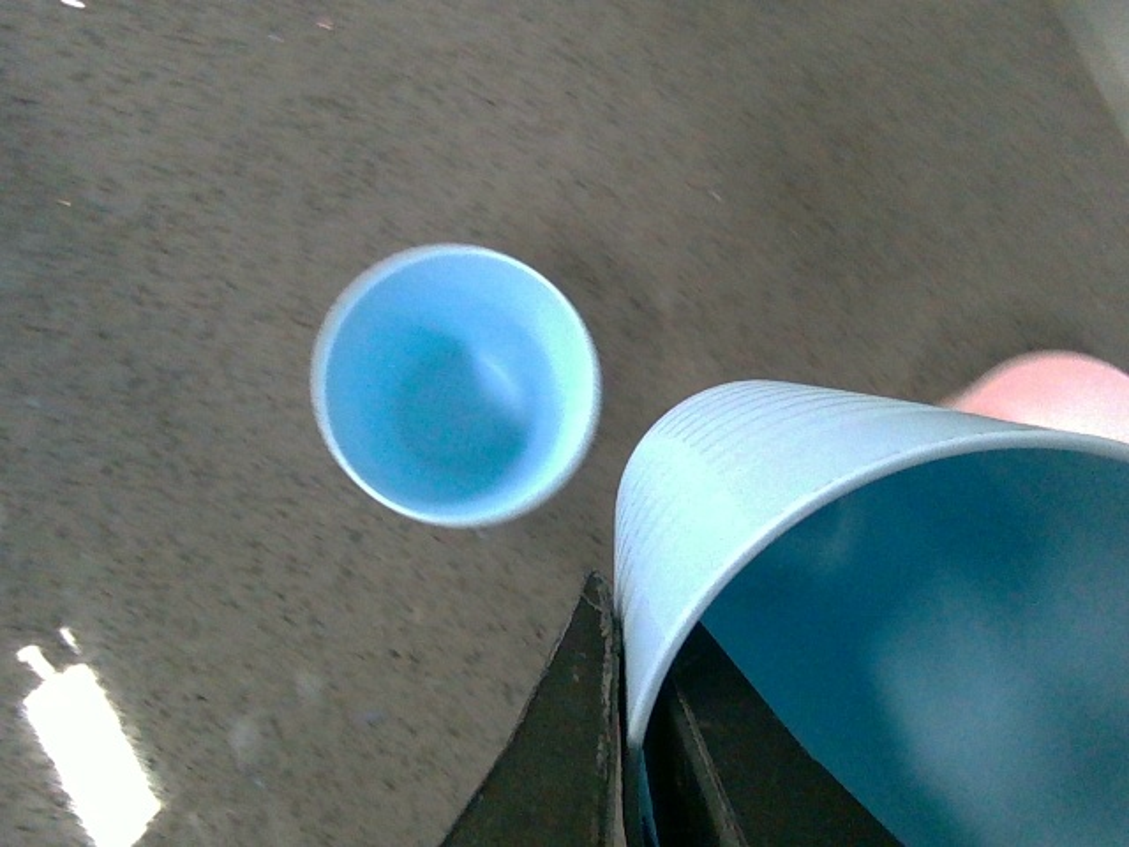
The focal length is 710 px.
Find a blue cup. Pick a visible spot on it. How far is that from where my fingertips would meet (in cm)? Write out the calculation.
Where the fingertips would meet: pixel (620, 589), depth ≈ 10.0 cm
Blue cup: pixel (456, 371), depth ≈ 27.1 cm
Forward = object depth − fingertip depth = 27.1 − 10.0 = 17.1 cm
Right of the fingertips ≈ -5.0 cm
Down from the fingertips ≈ -4.6 cm
Distance = √(forward² + right² + down²) = √(17.1² + (-5.0)² + (-4.6)²) = 18.4 cm
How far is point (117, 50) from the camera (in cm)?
26.5
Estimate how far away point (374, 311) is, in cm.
20.5
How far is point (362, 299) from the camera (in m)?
0.194
